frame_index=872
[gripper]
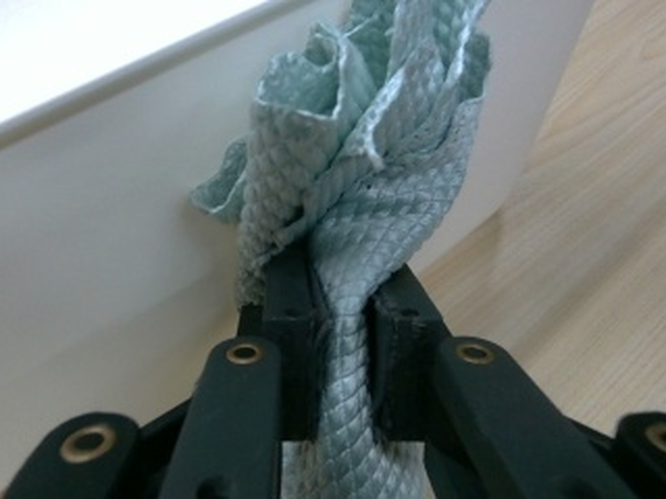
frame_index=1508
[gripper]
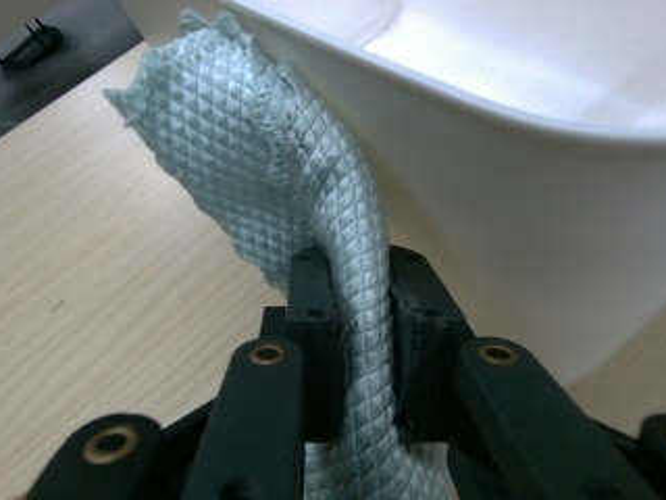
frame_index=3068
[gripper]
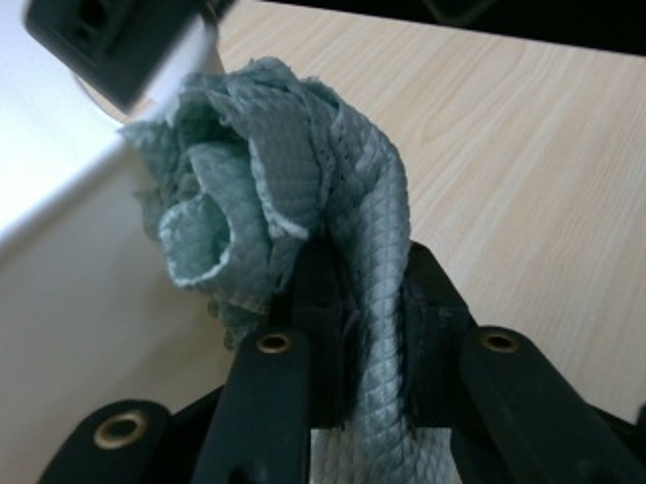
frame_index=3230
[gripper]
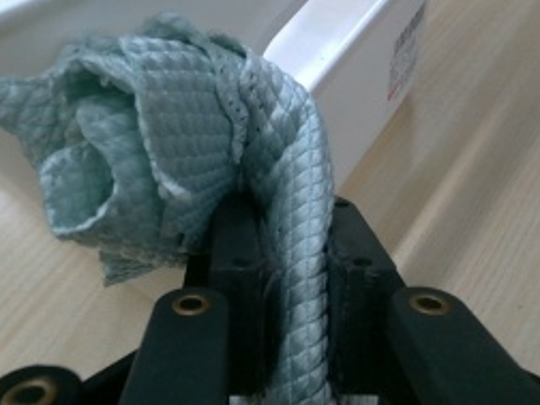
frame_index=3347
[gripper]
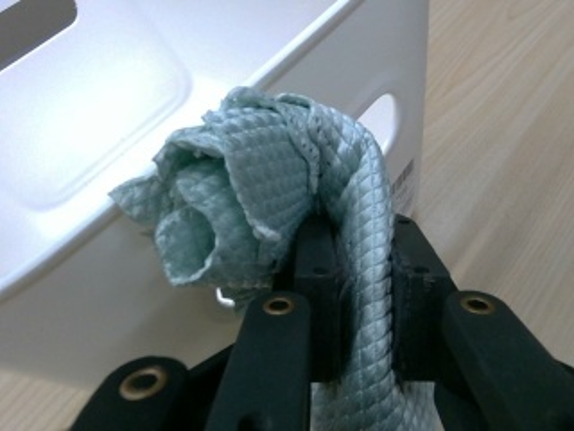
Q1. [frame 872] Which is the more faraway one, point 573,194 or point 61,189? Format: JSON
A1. {"estimate": "point 573,194"}

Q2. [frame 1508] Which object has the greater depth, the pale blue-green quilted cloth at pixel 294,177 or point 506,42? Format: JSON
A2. {"estimate": "point 506,42"}

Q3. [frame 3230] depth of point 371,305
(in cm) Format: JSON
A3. {"estimate_cm": 7.6}

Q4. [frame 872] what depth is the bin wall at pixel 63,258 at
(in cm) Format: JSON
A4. {"estimate_cm": 7.9}

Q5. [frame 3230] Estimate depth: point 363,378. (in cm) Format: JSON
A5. {"estimate_cm": 7.9}

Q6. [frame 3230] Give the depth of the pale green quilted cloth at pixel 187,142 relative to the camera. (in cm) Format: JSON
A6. {"estimate_cm": 8.8}

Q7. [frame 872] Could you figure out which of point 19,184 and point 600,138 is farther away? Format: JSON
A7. {"estimate": "point 600,138"}

